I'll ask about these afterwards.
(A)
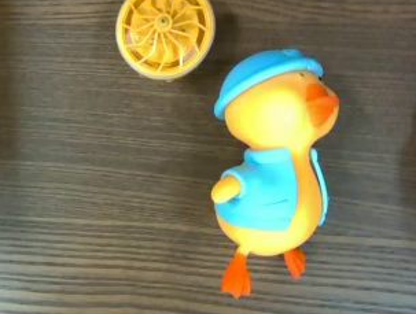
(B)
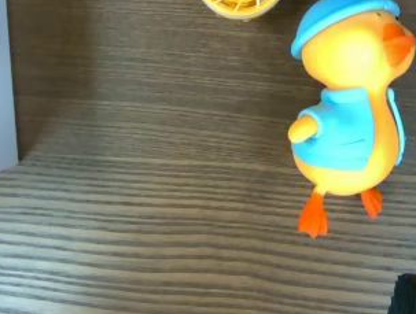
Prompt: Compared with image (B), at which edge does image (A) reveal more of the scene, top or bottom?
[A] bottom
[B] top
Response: B

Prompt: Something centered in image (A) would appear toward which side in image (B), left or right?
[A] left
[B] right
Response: B

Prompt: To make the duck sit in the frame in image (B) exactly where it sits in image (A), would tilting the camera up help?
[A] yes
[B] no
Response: A

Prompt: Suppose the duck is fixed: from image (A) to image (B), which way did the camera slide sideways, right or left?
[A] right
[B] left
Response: B

